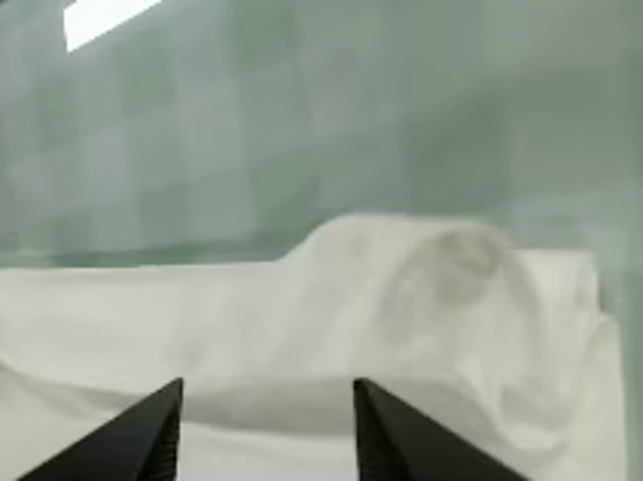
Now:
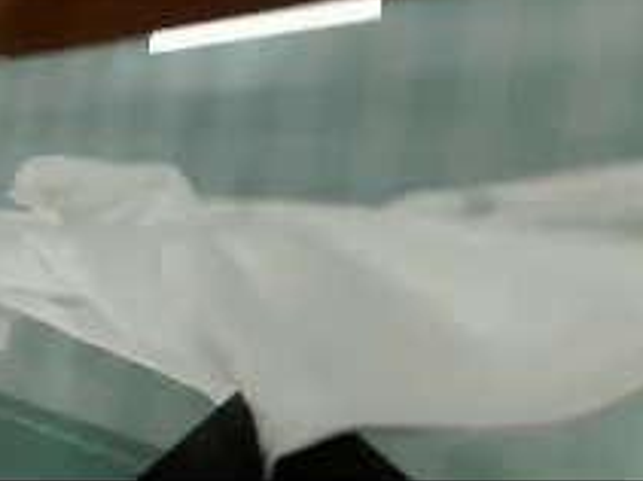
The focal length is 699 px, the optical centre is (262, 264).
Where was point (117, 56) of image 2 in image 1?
out of view
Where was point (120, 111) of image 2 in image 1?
out of view
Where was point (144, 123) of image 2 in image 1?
out of view
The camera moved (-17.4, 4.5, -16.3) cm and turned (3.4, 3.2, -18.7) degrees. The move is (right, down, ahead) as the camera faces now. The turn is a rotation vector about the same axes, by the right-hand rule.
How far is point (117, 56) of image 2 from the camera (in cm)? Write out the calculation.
In image 1: out of view, so can't triangulate
Depth ≈ 70.6 cm
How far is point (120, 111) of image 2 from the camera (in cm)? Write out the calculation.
In image 1: out of view, so can't triangulate
Depth ≈ 69.3 cm
